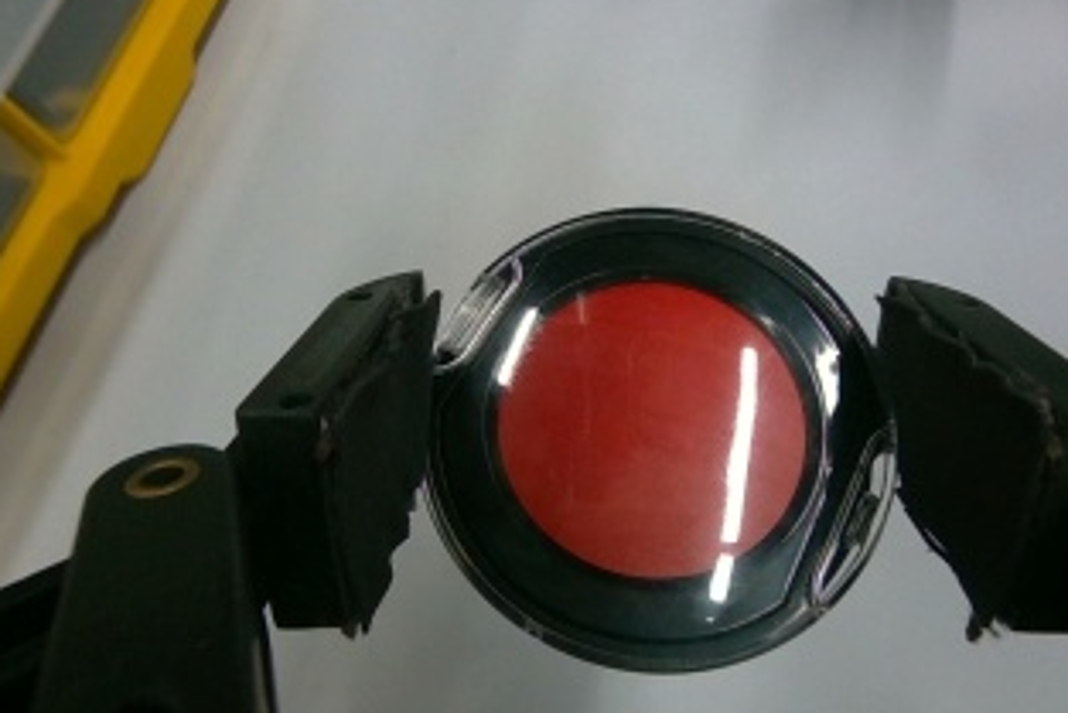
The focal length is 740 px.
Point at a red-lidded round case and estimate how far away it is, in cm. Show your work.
Location: (646, 438)
Opposite edges: (435, 422), (891, 457)
Span in the image = √((891 − 435)² + (457 − 422)²) = 457 px
Actual span ≈ 5.2 cm
Distance = focal length × actual span ÷ span in the image = 740 × 5.2 ÷ 457 = 8.4 cm
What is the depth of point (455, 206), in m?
0.270
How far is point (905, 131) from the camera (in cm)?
27.4
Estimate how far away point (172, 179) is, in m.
0.281
